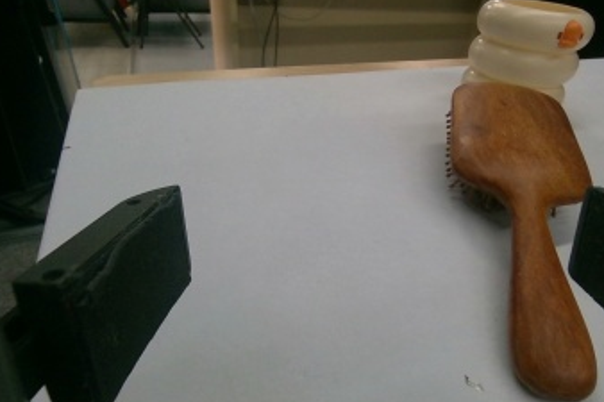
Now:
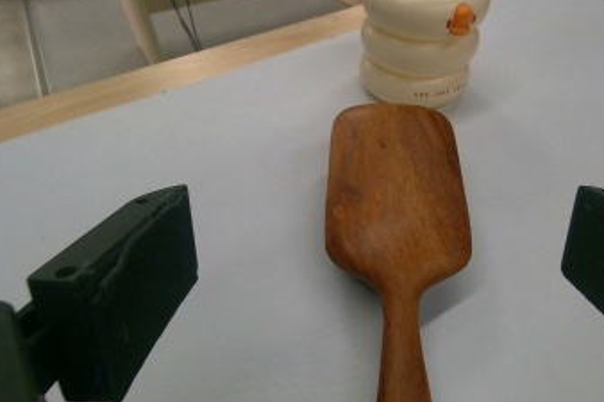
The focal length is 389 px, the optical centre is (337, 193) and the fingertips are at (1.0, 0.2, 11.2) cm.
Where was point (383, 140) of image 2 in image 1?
[504, 100]
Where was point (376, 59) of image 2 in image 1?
[482, 70]
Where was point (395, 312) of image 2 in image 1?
[525, 211]
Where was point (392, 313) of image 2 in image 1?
[522, 212]
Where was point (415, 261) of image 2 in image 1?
[543, 178]
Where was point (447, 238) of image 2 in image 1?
[571, 170]
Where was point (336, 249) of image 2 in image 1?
[465, 164]
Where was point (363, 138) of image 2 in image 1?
[485, 98]
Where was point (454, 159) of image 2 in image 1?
[568, 125]
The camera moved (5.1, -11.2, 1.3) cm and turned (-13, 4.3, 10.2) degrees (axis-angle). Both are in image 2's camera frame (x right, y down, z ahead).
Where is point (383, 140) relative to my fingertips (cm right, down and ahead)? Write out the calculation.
Same point in image 1: (504, 100)
Lens distortion: small
Corrected for the turn = (504, 100) rotated by (13, -4.3, -10.2) degrees = (456, -24)
Disparity in y = -24 - 140 = -164 px
Pixels from centre = -24 - 193 = -217 px
Depth = (focal length × move down - pixels from centre × move ahead) / disparity = (389 × (-11.2) - (-217) × 1.3) / (-164) = (-4356.8 - (-282.1)) / (-164) = -4074.7 / (-164) = 24.8 cm
Right of the camera = (x - centre x) × depth / focal length = (383 - 337) × 24.8 / 389 = 2.9 cm
Down from the camera = (y - centre y) × depth / focal length = (140 - 193) × 24.8 / 389 = -3.4 cm
Offset = (right, down, depth) - fingertips = (2.9, -3.4, 24.8) - (1.0, 0.2, 11.2) = (1.9, -3.6, 13.6) cm
Between the fingers? no
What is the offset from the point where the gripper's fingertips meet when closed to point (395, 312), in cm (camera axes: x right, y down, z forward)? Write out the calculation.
Same point in image 1: (525, 211)
Lens distortion: small
Corrected for the turn = (525, 211) rotated by (13, -4.3, -10.2) degrees = (487, 92)
Disparity in y = 92 - 312 = -220 px
Pixels from centre = 92 - 193 = -101 px
Depth = (focal length × move down - pixels from centre × move ahead) / disparity = (389 × (-11.2) - (-101) × 1.3) / (-220) = (-4356.8 - (-131.3)) / (-220) = -4225.5 / (-220) = 19.2 cm
Right of the camera = (x - centre x) × depth / focal length = (395 - 337) × 19.2 / 389 = 2.9 cm
Down from the camera = (y - centre y) × depth / focal length = (312 - 193) × 19.2 / 389 = 5.9 cm
Offset = (right, down, depth) - fingertips = (2.9, 5.9, 19.2) - (1.0, 0.2, 11.2) = (1.9, 5.7, 8.0) cm
Between the fingers? no
